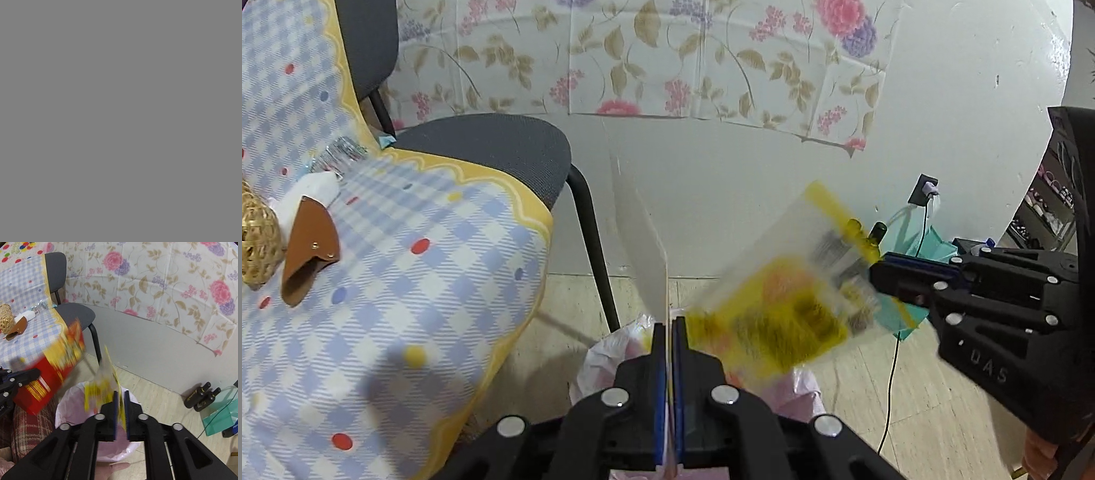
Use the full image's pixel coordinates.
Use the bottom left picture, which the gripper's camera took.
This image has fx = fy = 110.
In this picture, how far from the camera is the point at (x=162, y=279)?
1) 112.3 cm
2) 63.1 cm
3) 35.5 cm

3

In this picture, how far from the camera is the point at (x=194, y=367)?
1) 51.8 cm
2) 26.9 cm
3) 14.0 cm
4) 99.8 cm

1

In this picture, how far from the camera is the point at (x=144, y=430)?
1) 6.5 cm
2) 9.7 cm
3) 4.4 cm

1

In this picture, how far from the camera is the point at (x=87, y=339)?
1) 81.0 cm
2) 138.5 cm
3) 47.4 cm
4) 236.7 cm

1

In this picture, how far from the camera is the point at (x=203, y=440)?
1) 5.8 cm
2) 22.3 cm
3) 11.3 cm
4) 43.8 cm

4

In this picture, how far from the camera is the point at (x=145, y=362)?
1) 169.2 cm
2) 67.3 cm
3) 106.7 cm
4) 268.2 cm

2

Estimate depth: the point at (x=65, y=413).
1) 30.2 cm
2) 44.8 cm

1

